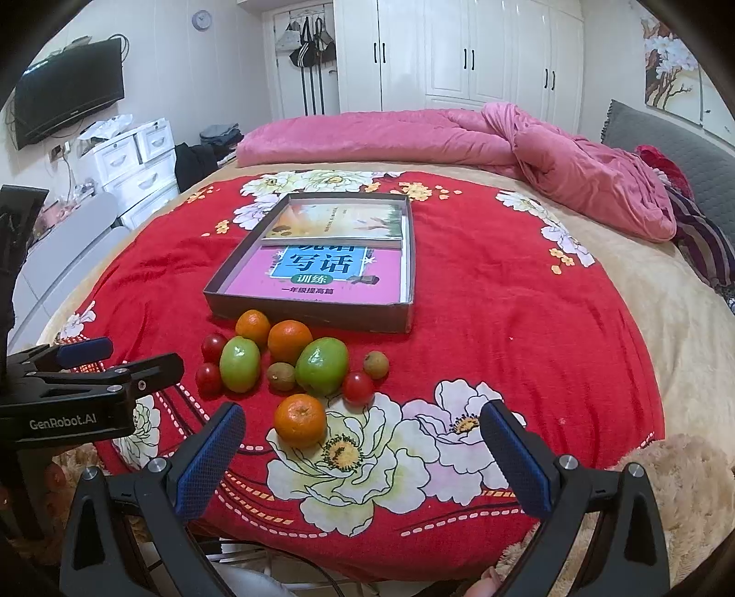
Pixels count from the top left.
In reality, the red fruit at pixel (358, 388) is 2.6 centimeters wide.
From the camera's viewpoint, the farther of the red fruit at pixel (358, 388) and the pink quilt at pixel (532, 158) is the pink quilt.
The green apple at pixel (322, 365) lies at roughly 22.2 centimeters from the camera.
